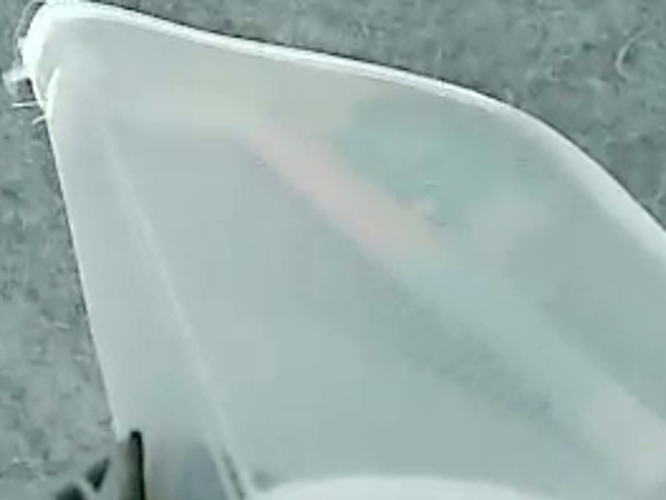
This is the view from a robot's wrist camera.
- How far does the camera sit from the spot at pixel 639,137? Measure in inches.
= 11.5
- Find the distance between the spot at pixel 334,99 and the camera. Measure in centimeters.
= 27.1
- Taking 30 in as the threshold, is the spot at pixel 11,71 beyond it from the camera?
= No.
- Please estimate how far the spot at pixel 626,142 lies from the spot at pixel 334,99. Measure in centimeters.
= 7.6
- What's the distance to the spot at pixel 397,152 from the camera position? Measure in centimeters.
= 27.2
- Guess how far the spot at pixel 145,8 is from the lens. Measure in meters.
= 0.274
